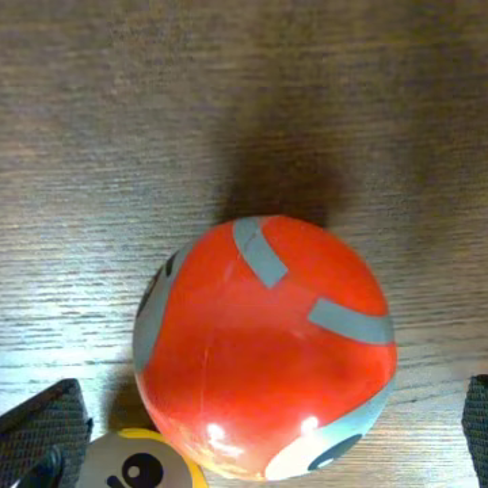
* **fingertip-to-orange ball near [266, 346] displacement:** 0.2 cm left / 2.2 cm up / 0.9 cm back
